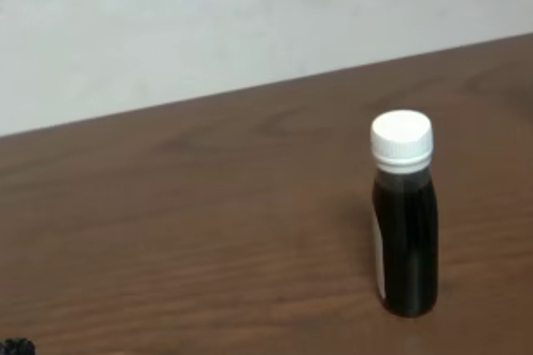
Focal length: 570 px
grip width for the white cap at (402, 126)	3.0 cm.
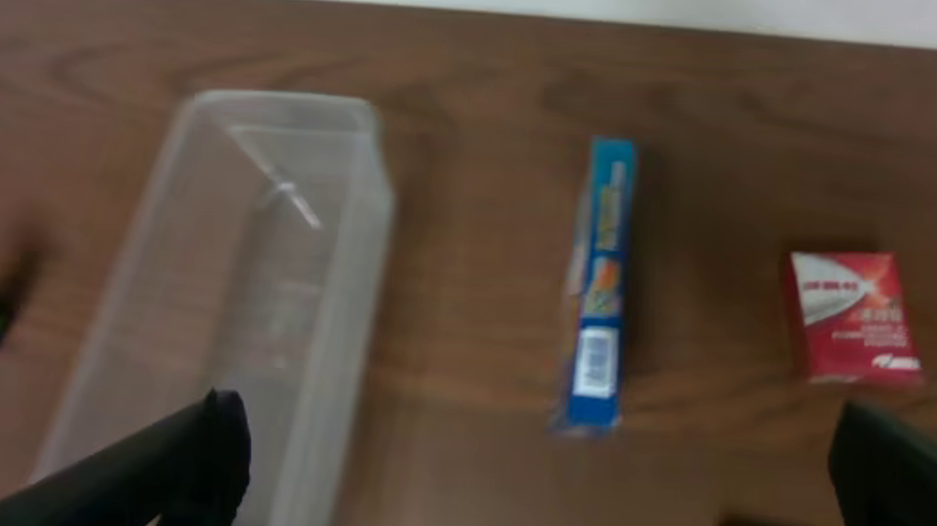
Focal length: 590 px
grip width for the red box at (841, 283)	7.0 cm.
